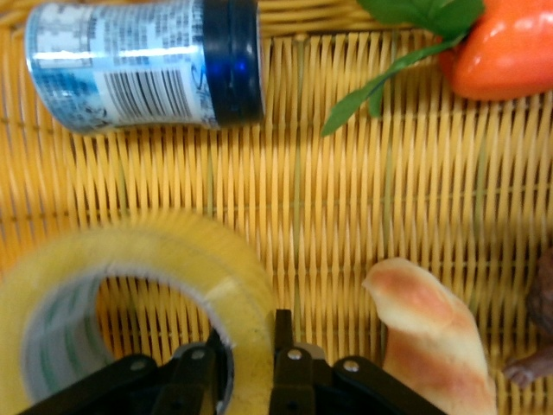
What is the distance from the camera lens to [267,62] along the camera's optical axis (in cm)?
17.8

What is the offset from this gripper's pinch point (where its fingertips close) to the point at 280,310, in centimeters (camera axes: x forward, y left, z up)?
(-0.8, -1.2, 1.2)

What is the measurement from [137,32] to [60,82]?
1.53 inches

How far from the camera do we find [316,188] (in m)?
0.186

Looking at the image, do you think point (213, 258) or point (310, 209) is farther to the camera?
point (310, 209)

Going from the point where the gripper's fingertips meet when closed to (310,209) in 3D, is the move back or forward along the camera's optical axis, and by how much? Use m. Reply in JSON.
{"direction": "forward", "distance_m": 0.024}

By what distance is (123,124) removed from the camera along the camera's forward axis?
156mm

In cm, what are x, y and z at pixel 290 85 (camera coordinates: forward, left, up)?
(18.1, -0.7, 6.7)

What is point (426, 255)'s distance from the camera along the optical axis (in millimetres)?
187

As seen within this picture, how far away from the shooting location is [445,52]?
0.156 meters

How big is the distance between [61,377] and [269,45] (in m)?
0.189

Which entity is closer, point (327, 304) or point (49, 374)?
point (49, 374)

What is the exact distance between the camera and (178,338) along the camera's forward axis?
20.9 cm

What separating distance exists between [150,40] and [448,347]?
18.4 centimetres

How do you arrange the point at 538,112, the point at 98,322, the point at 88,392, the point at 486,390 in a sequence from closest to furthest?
the point at 88,392
the point at 486,390
the point at 538,112
the point at 98,322

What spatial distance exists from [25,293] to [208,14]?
0.129 meters

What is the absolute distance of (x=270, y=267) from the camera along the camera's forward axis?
192mm

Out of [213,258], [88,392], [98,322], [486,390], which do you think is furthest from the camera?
[98,322]

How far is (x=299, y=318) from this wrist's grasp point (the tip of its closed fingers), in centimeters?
4.0

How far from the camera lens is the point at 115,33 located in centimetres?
13.3

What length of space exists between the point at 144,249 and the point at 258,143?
8.8 cm

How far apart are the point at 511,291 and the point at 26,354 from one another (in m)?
0.239

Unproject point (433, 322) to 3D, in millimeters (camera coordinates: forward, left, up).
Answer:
(154, -72, -53)

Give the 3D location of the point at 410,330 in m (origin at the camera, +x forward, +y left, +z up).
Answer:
(0.157, -0.063, -0.058)

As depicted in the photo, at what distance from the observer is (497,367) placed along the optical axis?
0.193m

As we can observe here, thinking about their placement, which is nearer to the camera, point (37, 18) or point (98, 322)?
point (37, 18)

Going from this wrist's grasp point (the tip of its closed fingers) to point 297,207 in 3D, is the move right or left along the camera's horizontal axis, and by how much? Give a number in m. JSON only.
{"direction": "right", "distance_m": 0.022}
